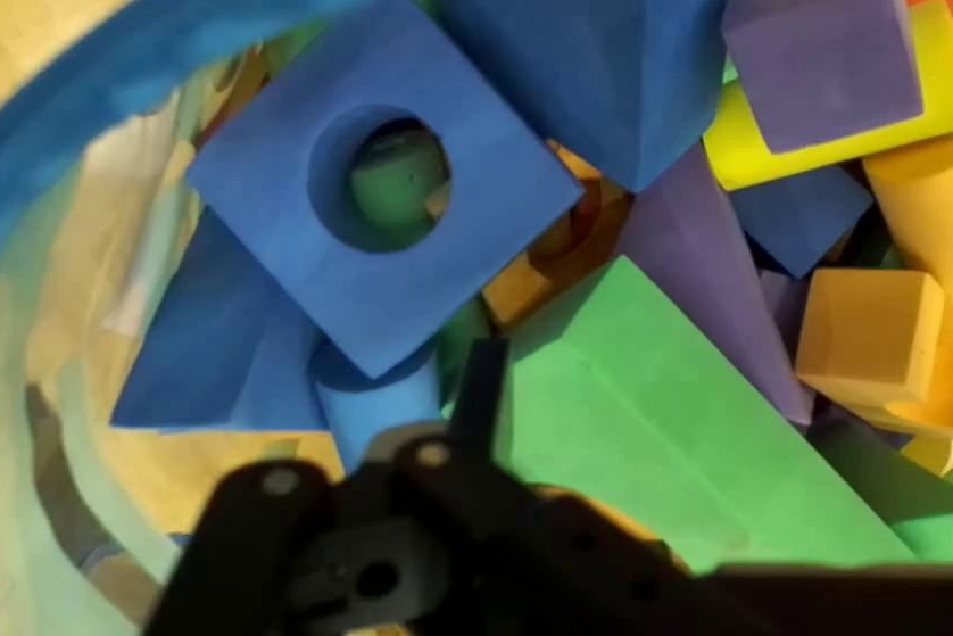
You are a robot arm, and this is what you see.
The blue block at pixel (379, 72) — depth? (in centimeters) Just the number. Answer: 22.2
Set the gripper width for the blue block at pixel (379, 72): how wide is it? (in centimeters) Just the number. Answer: 7.5
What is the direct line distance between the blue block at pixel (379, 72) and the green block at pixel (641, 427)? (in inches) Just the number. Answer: 4.6
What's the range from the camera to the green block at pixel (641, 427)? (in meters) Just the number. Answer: 0.218
